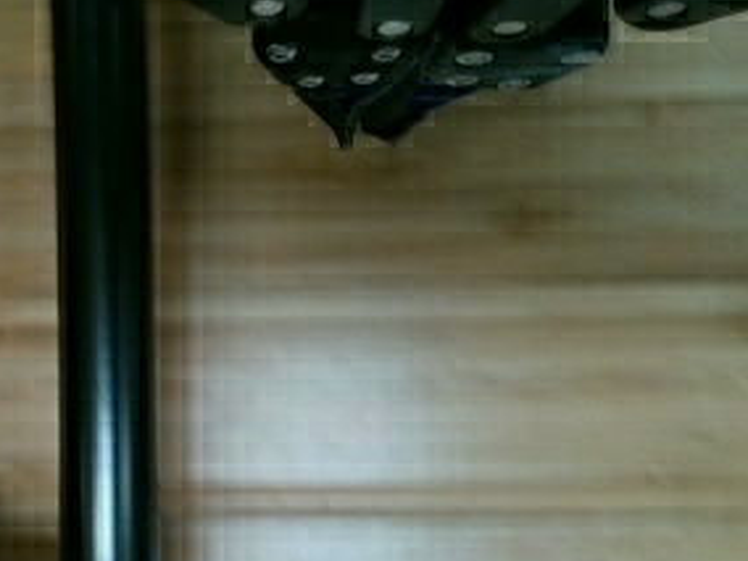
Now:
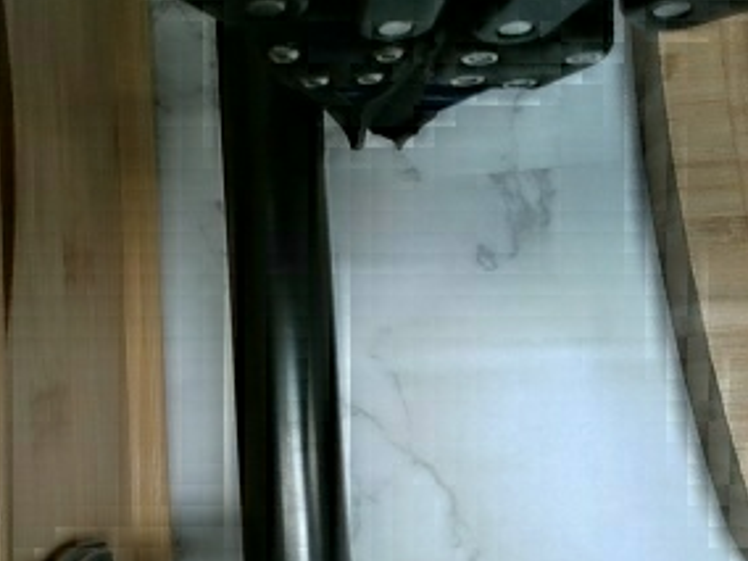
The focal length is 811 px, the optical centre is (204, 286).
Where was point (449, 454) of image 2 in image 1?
out of view
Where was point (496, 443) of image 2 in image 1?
out of view
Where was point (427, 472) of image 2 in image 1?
out of view
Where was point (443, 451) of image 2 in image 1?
out of view
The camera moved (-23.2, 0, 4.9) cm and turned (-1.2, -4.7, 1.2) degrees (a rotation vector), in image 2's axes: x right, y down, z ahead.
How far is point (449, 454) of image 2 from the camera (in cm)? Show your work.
Same point in image 1: out of view, so can't triangulate
Depth ≈ 21.0 cm
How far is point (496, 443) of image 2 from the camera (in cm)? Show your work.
Same point in image 1: out of view, so can't triangulate
Depth ≈ 20.8 cm
